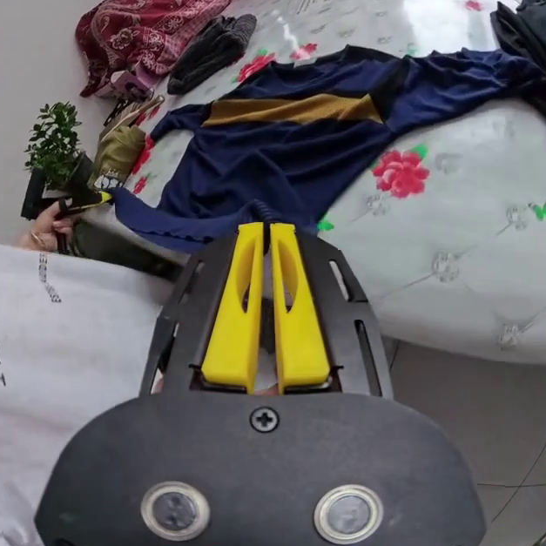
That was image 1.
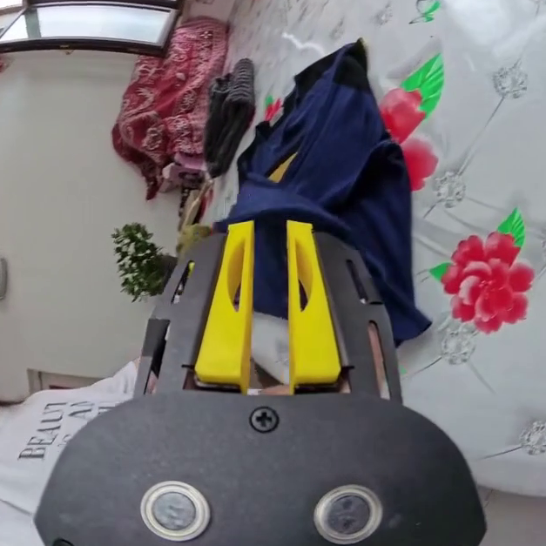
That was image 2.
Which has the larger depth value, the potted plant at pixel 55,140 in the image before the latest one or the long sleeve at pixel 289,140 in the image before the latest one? potted plant
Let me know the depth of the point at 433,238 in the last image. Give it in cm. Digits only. 24.7
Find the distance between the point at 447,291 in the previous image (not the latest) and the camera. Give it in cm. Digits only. 29.9
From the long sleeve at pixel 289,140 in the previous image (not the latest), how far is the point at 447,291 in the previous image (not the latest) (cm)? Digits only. 43.3
